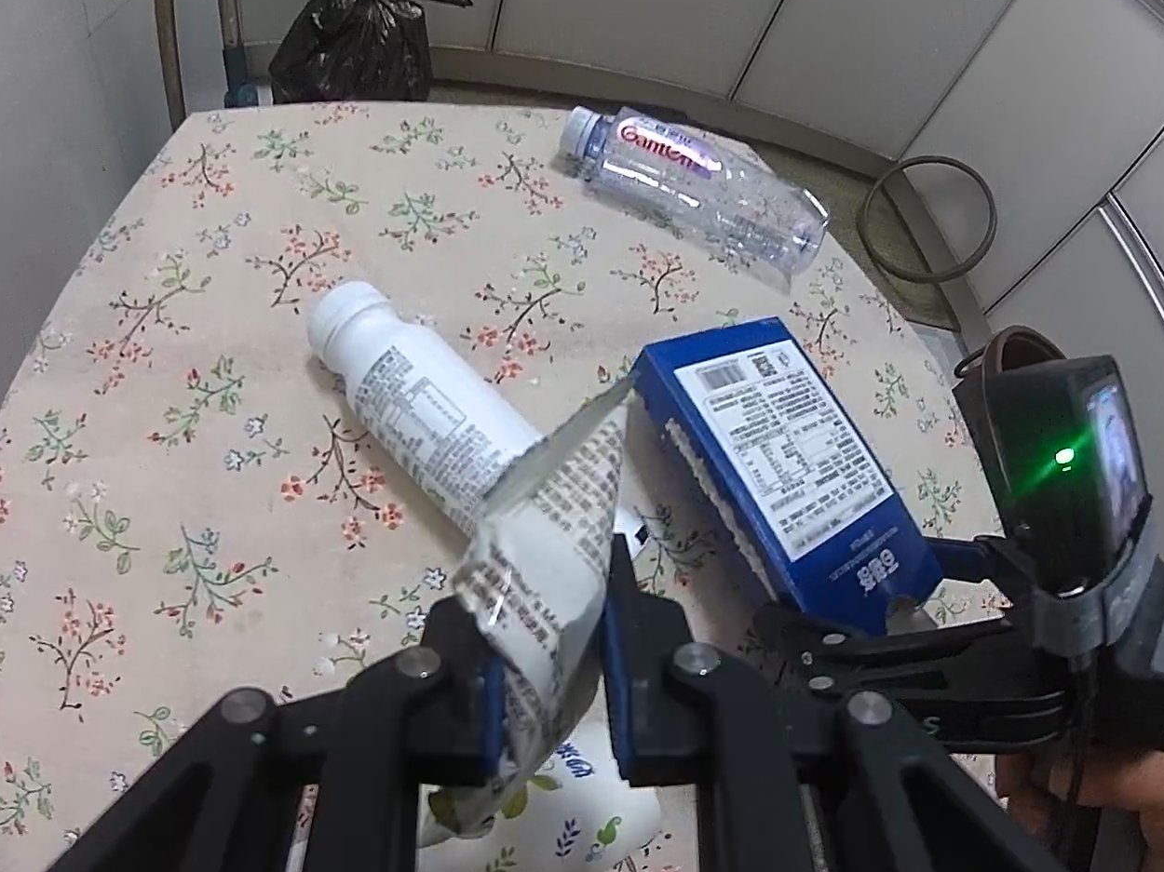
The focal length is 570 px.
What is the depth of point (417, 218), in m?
0.297
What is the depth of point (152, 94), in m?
0.425
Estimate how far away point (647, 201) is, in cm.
35.0
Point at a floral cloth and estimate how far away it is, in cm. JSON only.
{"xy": [183, 522], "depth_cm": 20.0}
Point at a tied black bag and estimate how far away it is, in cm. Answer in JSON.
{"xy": [358, 43], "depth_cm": 52.7}
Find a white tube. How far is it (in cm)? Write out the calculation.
Location: (441, 422)
Edge pixels: (375, 436), (457, 354)
Size in pixels = √((457 − 375)² + (436 − 354)²) = 116 px
True size ≈ 4.5 cm
Distance from the camera = focal length × true size / size in pixels = 570 × 4.5 / 116 = 22.1 cm
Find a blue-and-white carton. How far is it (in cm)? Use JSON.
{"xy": [737, 400], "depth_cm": 23.2}
